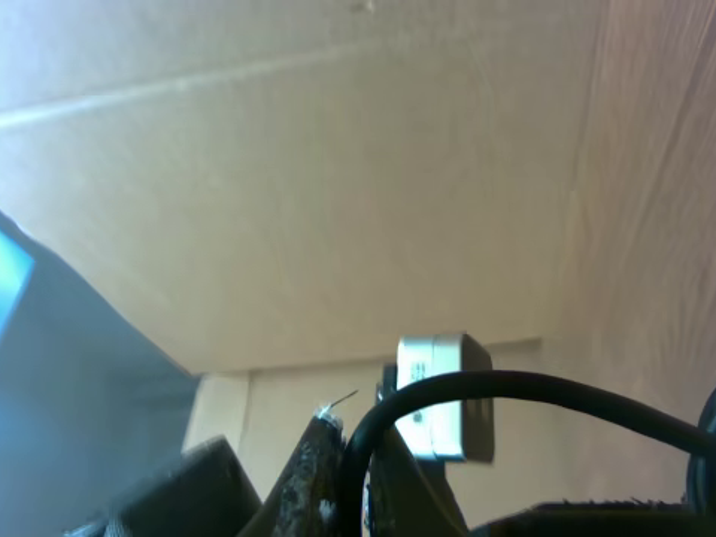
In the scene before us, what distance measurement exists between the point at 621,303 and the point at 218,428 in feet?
2.61

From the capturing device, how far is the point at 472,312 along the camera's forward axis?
2.778 feet

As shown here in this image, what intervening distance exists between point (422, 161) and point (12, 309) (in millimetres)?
2157

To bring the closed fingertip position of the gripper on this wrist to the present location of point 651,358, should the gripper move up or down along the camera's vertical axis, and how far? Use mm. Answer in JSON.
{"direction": "down", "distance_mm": 55}

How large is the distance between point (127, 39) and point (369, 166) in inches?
11.09

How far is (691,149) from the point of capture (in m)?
0.34

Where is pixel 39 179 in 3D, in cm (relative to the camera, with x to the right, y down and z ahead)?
(-38.4, -10.7, 58.7)

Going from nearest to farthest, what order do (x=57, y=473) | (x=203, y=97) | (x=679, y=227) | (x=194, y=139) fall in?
(x=679, y=227) < (x=203, y=97) < (x=194, y=139) < (x=57, y=473)

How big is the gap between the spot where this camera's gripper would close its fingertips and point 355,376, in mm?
910

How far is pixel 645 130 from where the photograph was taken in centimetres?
40.0

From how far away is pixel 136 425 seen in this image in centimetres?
273.6

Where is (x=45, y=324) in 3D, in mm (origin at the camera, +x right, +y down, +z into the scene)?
(-1428, 256, 2228)

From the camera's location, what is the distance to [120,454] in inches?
103.92

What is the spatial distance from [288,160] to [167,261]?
26.7 cm

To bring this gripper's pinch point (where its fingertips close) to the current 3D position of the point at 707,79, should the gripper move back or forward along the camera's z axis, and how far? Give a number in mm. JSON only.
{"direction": "forward", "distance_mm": 212}

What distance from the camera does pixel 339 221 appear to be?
2.169 ft

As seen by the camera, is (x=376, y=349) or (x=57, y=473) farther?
(x=57, y=473)

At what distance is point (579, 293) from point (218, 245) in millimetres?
512

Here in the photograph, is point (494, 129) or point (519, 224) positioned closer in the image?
point (494, 129)

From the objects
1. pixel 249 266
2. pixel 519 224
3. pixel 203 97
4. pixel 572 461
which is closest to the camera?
pixel 203 97

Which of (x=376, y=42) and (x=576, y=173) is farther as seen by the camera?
(x=576, y=173)

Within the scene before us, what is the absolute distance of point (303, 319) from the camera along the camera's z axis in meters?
0.85

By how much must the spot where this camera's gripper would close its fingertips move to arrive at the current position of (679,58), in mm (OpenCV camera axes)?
(226, -183, 239)

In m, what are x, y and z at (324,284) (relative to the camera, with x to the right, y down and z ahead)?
(-0.052, 0.025, 0.770)

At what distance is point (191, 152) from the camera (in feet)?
1.85

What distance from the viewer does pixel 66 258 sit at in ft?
2.31

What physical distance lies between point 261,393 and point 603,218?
740mm
